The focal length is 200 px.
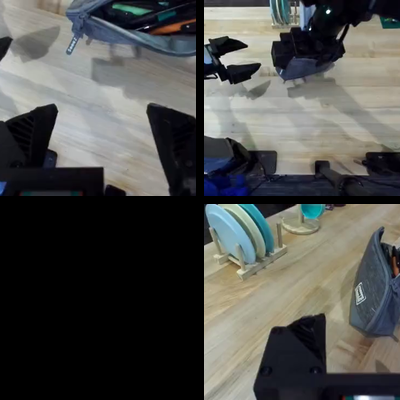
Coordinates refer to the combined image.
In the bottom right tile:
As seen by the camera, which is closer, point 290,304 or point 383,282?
point 383,282

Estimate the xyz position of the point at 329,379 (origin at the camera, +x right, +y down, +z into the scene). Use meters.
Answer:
(0.010, 0.028, 0.071)

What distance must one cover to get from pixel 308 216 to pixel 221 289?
0.27m

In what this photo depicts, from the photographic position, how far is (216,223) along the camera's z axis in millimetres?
357

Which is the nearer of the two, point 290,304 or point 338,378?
point 338,378

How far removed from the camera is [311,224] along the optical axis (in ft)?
1.74

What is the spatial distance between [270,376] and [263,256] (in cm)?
34.7

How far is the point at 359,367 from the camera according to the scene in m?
0.29

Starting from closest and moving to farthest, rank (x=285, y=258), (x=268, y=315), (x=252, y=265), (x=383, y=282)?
(x=383, y=282) < (x=268, y=315) < (x=252, y=265) < (x=285, y=258)

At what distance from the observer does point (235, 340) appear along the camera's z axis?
313 millimetres

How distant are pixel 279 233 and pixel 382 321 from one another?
0.27 m

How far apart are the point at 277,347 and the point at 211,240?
7.016 ft

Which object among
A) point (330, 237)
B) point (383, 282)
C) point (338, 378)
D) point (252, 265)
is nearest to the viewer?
point (338, 378)

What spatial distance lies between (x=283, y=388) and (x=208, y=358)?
25.7cm

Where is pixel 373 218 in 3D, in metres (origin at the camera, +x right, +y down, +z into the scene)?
(0.219, -0.259, 0.594)

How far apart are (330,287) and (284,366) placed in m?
0.32

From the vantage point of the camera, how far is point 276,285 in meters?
0.39

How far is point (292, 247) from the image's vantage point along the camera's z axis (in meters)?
0.47

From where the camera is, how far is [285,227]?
51.7 cm

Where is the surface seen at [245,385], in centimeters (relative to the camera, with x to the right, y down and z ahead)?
(-7.4, 10.9, 27.0)

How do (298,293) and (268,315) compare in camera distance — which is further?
(298,293)

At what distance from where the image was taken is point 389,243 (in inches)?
19.99

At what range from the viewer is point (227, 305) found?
35.5cm
